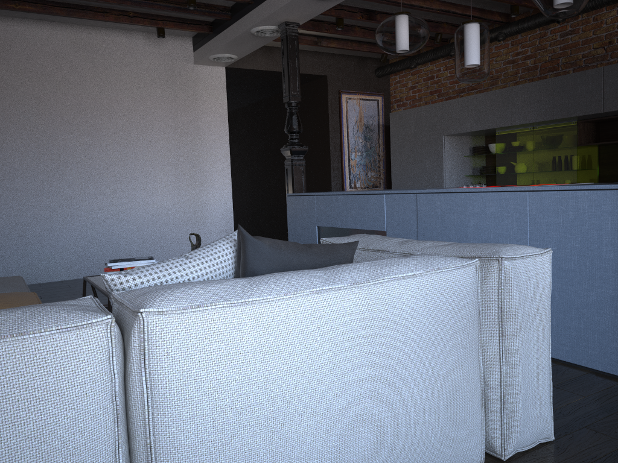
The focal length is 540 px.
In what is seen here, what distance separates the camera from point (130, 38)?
6009 mm

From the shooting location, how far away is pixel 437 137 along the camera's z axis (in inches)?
246

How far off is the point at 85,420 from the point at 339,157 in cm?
674

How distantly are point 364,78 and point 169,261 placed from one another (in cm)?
677

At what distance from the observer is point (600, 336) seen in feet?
7.77

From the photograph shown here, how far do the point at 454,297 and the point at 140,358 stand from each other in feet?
2.90

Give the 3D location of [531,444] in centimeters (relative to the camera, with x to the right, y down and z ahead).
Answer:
(73, 68, 175)

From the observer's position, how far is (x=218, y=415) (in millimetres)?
1150

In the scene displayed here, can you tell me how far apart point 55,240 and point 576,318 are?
513cm

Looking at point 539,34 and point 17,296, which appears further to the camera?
point 539,34

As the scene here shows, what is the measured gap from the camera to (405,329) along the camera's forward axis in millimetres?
1425

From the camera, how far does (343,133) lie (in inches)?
295

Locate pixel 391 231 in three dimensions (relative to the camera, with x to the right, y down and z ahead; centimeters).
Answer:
(55, -2, 354)

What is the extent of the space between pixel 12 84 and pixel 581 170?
5.75 meters

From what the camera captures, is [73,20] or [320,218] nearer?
[320,218]

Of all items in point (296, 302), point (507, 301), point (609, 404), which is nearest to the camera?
point (296, 302)

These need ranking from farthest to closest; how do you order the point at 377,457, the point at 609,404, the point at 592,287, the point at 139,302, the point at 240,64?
the point at 240,64, the point at 592,287, the point at 609,404, the point at 377,457, the point at 139,302

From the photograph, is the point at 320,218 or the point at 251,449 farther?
the point at 320,218

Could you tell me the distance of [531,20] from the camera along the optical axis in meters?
5.56

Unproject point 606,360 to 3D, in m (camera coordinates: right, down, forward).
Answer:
(1.31, 0.55, 2.35)

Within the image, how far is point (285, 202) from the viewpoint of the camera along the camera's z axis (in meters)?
8.72

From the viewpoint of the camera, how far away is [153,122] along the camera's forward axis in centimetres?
619

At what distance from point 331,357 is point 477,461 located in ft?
2.25
